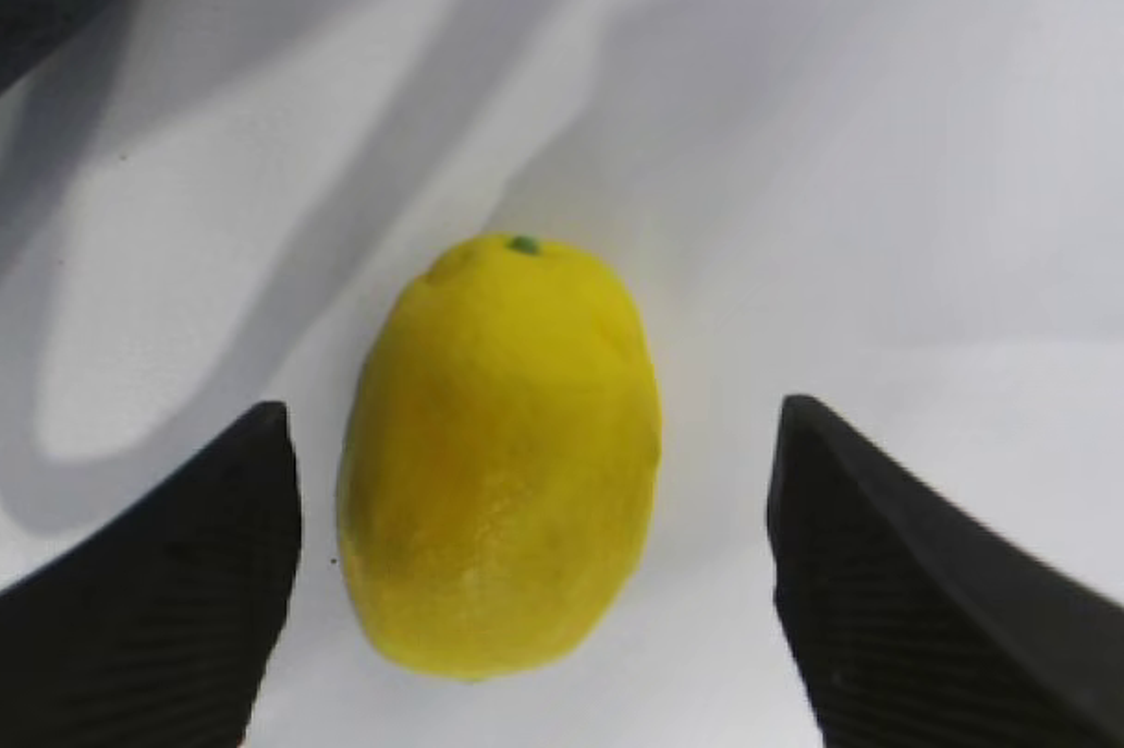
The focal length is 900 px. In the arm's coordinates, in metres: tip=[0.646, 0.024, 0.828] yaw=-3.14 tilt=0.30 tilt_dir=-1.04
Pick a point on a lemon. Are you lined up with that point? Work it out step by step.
Lemon: pixel (496, 453)
Going straight down, the gripper lands at: (535, 440)
Gap right in the picture ~ -0.005 m
Gap up in the picture ~ -0.001 m
Picture right, in the arm's axes = (cos(yaw), sin(yaw)) = (cos(-3.14), sin(-3.14)) = (-1.000, -0.002)
Picture up, in the arm's axes = (-sin(yaw), cos(yaw)) = (0.002, -1.000)
Move = gap right * picture right + gap up * picture up = -0.005 * (-1.000, -0.002) + (-0.001) * (0.002, -1.000) = (0.005, 0.001) m
Goal = tip + move = (0.646, 0.024) + (0.005, 0.001) = (0.651, 0.025) m
Length of the move = sqrt(0.005**2 + 0.001**2) = 0.005 m
Lined up (within 0.02 m)? 0.005 < 0.02, so yes
